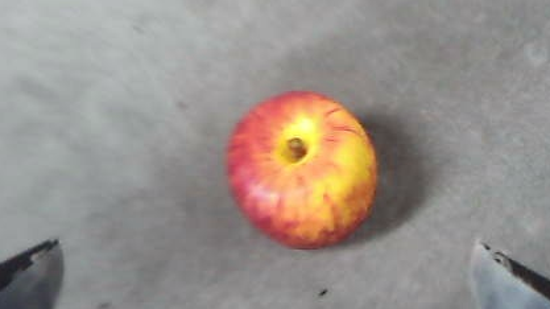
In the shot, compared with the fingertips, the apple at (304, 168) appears higher.
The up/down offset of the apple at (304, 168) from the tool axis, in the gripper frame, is 3.1 centimeters down.
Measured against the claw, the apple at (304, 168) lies right.
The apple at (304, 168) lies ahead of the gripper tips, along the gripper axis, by 12.0 centimeters.
